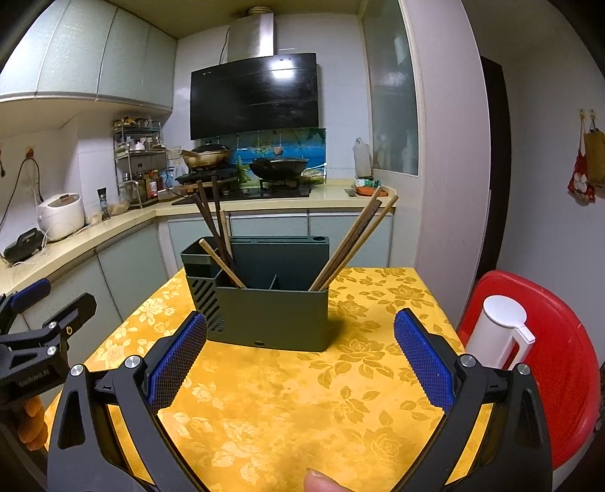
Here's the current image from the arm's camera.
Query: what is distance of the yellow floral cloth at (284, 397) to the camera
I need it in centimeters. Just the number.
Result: 26
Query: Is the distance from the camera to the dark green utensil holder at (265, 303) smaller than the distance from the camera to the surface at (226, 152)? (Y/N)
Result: Y
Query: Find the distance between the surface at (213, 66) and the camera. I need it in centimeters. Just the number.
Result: 111
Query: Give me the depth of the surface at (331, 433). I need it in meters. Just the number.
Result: 0.20
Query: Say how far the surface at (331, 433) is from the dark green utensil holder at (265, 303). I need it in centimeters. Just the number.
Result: 19
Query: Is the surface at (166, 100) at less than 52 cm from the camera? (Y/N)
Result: N
